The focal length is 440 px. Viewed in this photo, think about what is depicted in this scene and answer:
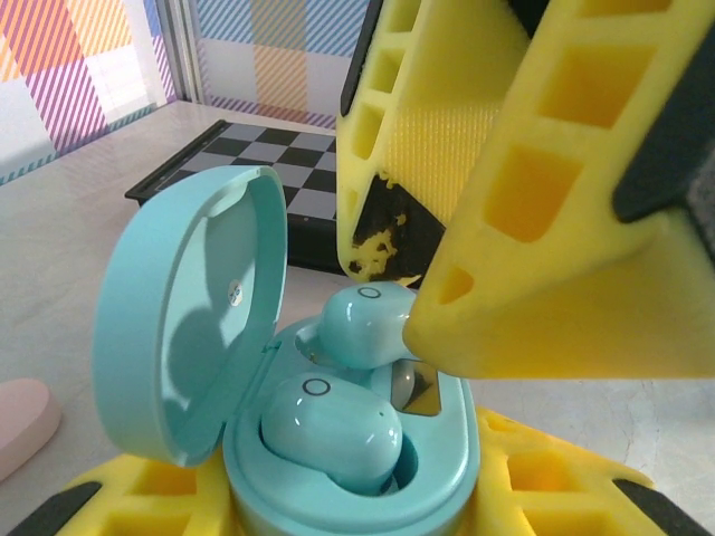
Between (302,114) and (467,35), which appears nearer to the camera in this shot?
(467,35)

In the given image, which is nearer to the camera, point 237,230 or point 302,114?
point 237,230

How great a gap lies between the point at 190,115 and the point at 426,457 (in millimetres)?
661

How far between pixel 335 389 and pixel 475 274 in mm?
27

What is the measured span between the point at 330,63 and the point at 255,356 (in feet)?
2.084

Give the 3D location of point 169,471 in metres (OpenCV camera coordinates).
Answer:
(-0.027, 0.030, 0.064)

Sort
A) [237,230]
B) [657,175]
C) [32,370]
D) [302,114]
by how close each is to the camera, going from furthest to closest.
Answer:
[302,114]
[32,370]
[237,230]
[657,175]

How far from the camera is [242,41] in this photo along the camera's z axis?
2.174 ft

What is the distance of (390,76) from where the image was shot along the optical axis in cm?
8.7

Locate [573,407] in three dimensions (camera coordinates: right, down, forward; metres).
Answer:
(0.141, 0.087, 0.276)

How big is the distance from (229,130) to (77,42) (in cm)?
24.4

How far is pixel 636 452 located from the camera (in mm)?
253

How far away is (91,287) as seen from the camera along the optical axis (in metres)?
0.341

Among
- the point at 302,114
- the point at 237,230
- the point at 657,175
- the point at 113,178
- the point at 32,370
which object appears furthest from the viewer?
the point at 302,114

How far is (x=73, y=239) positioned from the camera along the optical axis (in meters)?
0.388

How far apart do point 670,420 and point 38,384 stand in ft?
1.238

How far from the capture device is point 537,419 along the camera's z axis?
268 mm

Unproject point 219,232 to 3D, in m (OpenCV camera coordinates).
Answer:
(-0.024, -0.007, 0.079)

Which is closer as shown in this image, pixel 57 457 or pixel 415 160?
pixel 415 160

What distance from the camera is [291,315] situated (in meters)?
0.327

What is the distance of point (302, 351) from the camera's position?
0.289ft

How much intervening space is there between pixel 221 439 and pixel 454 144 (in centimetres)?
6.6

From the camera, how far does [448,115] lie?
81mm
